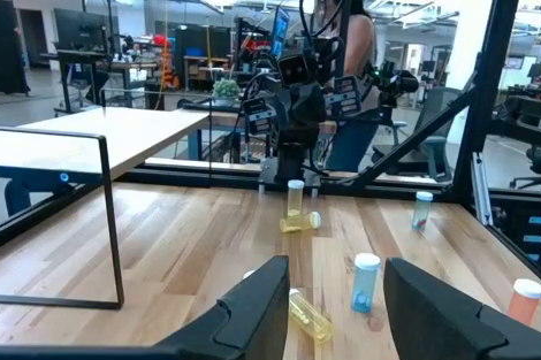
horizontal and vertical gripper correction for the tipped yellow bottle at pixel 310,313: 11 millimeters to the left, then 177 millimeters down
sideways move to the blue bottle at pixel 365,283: 47 millimeters to the right
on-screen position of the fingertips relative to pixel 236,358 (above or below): above
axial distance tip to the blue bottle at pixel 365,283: 247 millimeters
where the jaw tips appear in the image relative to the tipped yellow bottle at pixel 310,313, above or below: above
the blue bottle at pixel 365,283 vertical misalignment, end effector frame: 151 millimeters down
